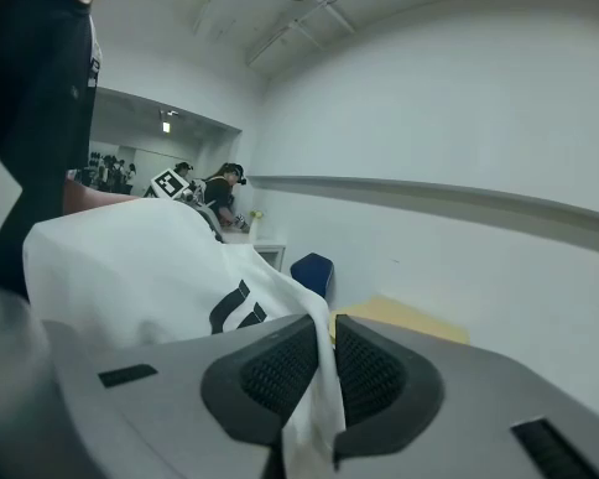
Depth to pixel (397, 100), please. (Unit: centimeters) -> 91.9 centimeters.
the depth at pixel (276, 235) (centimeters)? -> 218.3 centimeters.
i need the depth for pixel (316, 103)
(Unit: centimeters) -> 153.2 centimeters.
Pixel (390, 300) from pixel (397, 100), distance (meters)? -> 1.330 meters.
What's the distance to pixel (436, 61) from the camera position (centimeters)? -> 67.6 centimeters.
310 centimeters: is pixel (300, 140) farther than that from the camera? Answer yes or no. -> No.
